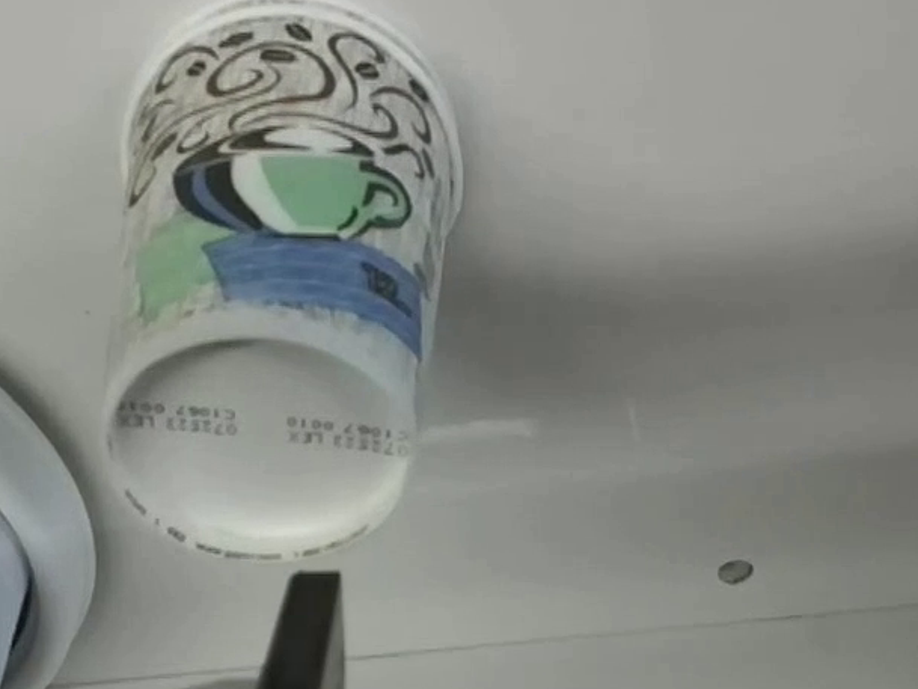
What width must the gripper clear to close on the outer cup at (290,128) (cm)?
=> ~6.2 cm
